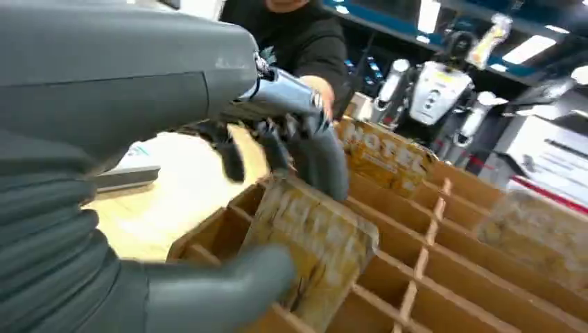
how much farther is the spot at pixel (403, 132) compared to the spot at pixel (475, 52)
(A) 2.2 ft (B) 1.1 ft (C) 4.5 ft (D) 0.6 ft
B
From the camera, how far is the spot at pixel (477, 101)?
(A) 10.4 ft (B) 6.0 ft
B
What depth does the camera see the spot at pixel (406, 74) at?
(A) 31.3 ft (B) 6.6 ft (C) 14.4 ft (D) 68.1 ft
B
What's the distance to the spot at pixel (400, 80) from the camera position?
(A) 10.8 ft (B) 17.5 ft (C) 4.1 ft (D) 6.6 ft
D
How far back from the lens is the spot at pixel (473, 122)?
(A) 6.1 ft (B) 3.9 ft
A
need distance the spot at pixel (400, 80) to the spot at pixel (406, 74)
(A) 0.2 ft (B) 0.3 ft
A
